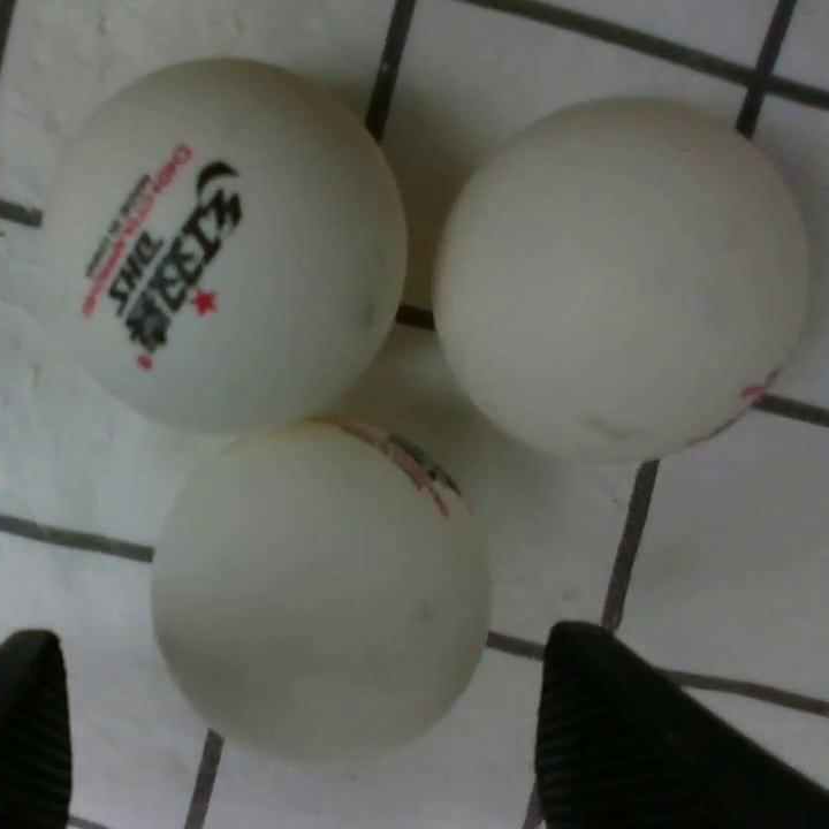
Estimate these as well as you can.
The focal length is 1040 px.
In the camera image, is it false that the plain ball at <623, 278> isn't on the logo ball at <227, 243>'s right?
yes
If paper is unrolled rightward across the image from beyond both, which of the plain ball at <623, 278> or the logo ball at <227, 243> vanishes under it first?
the logo ball
